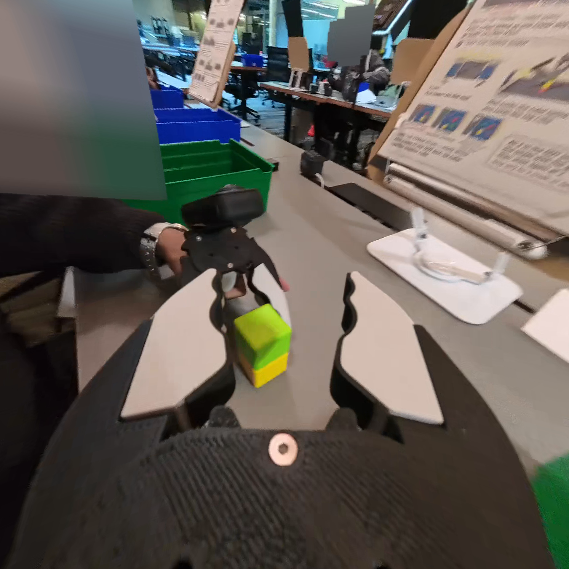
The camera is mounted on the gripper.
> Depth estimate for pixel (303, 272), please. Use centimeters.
41.2
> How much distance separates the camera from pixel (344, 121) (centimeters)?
200.7
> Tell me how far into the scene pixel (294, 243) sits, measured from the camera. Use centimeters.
47.1
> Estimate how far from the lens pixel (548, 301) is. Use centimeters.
39.6
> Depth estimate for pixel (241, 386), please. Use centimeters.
26.6
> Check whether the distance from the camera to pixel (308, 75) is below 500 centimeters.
Yes
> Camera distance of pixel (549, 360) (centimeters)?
31.6
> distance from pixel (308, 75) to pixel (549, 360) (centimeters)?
297.0
